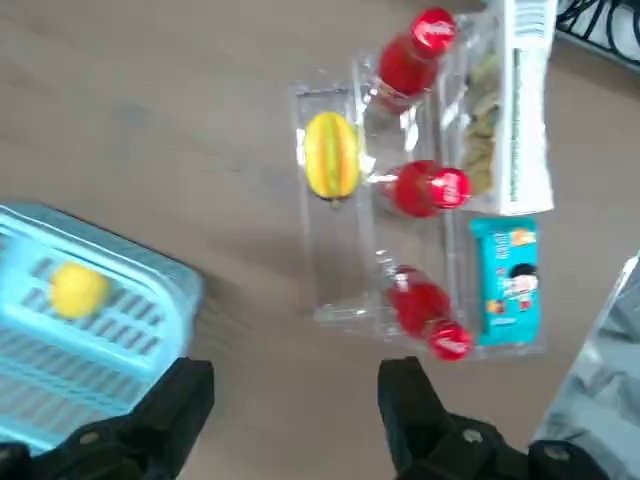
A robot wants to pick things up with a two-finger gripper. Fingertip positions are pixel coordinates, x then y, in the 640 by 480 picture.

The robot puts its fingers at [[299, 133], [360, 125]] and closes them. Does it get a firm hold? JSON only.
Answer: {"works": true}

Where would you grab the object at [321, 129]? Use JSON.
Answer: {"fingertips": [[298, 143], [366, 143]]}

